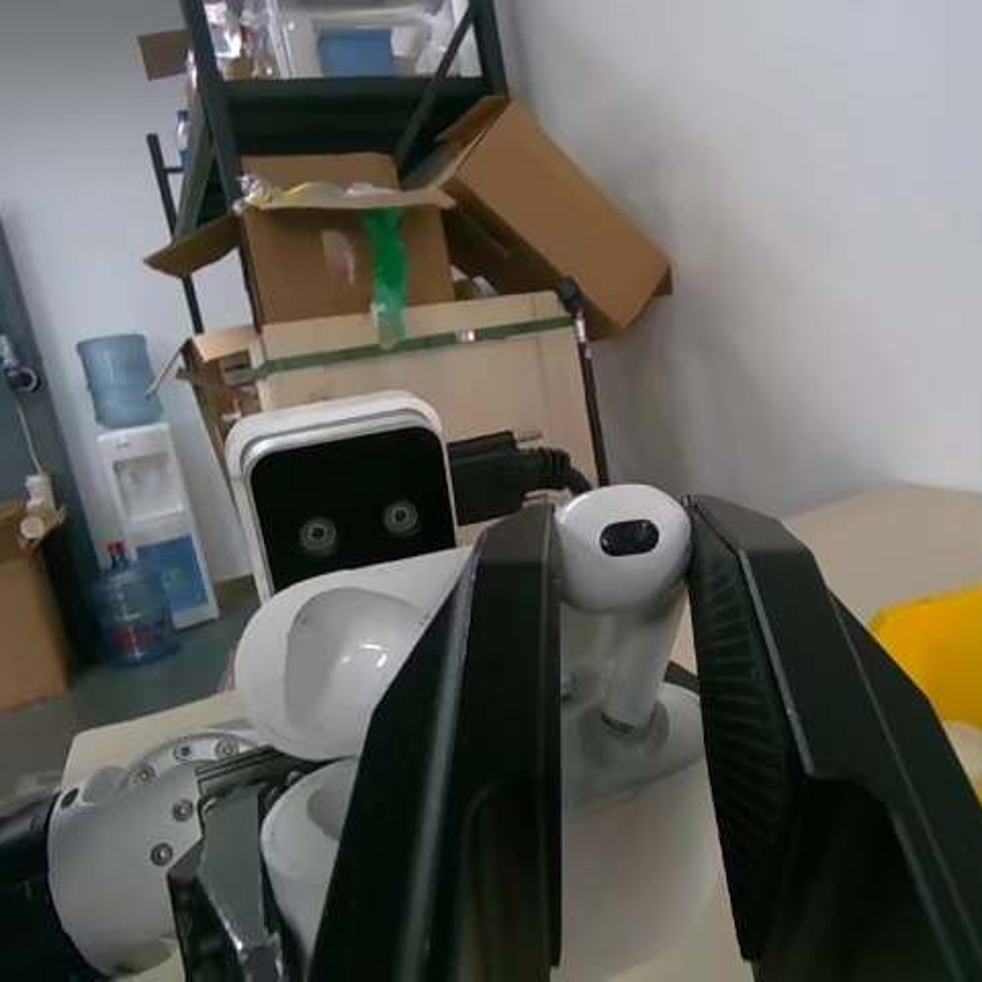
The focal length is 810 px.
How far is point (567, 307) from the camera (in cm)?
104.4
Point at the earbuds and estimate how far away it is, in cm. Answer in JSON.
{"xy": [620, 549], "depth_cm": 9.2}
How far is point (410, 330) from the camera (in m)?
0.990
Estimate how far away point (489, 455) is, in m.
0.195
